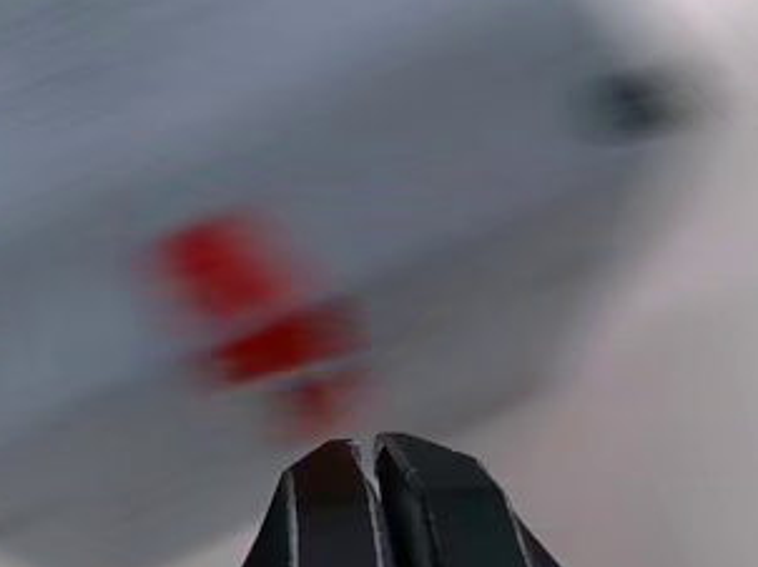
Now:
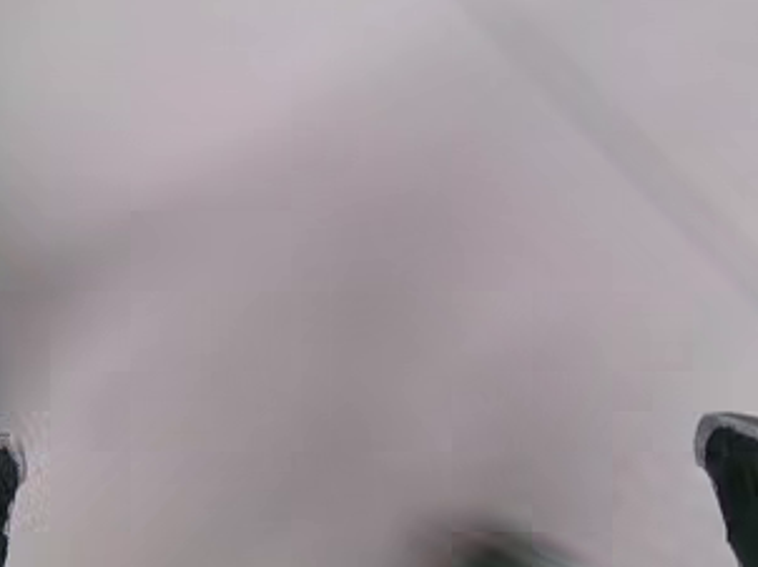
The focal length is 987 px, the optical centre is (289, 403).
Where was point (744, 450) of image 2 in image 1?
on the gripper
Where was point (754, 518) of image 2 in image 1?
on the gripper
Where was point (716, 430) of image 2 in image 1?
on the gripper
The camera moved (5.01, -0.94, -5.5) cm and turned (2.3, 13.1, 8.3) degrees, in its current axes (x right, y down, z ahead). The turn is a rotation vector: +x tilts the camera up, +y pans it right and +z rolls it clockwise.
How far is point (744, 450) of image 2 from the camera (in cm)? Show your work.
Match in image 1: it moves with the camera, so can't triangulate
Depth ≈ 9.4 cm
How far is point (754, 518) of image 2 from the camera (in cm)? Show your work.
Match in image 1: it moves with the camera, so can't triangulate
Depth ≈ 9.2 cm
